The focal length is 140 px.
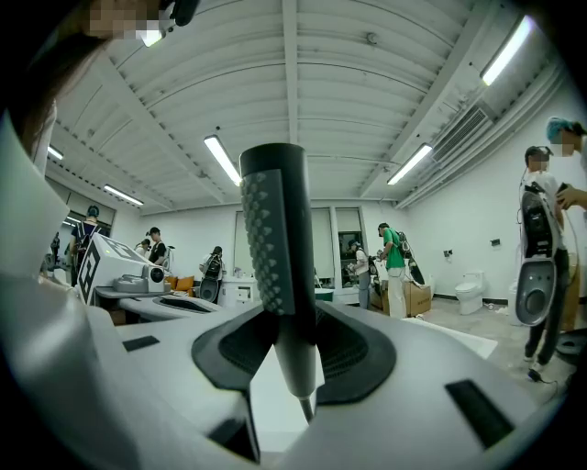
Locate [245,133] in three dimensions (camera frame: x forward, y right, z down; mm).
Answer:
(1762, -764, -1517)

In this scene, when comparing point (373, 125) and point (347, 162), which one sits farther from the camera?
point (347, 162)

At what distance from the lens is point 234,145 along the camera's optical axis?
6.424ft

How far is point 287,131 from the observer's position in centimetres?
180.7

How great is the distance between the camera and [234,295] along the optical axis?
2681 millimetres

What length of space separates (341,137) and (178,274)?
5158 millimetres

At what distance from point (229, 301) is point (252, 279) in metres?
0.71

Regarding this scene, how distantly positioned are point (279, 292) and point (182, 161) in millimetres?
3000

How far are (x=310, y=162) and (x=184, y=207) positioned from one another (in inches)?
151.48

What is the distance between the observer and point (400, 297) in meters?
1.55

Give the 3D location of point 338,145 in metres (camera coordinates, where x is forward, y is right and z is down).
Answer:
(2.071, 0.737, -1.503)

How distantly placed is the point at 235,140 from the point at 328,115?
147.0cm

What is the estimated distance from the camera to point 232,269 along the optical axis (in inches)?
131.67

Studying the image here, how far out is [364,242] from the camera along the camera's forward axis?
352.2 centimetres

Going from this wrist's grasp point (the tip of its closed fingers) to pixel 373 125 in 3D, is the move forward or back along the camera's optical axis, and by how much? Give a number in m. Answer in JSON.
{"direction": "forward", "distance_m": 1.487}

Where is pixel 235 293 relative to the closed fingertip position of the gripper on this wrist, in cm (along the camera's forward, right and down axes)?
(258.3, -128.7, 122.9)

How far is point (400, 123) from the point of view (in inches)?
57.42

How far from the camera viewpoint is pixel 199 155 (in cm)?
202.7

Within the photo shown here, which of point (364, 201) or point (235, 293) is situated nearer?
point (235, 293)

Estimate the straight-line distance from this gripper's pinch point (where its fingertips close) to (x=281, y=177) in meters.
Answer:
0.09

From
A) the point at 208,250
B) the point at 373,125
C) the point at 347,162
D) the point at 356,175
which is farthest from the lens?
the point at 208,250

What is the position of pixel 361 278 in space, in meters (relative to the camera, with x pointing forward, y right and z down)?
(2.516, 1.310, 0.894)

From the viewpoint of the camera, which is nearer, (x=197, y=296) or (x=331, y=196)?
(x=197, y=296)

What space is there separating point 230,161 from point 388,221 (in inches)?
160.95

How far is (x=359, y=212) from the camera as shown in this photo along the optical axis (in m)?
3.77

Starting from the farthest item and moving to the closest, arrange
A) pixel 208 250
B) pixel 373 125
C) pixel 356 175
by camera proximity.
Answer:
pixel 208 250 → pixel 356 175 → pixel 373 125

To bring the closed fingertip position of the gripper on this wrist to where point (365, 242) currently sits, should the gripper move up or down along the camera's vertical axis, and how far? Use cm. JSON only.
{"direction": "down", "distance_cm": 19.7}
